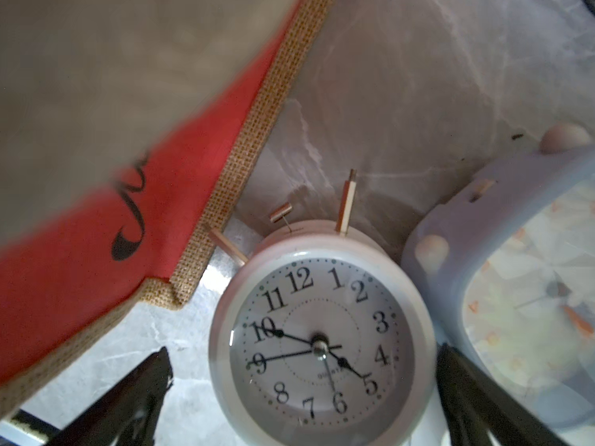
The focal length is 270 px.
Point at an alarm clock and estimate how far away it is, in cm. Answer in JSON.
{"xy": [323, 338], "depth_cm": 10.1}
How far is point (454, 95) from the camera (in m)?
0.130
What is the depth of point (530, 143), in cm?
13.1
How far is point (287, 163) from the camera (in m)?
0.135
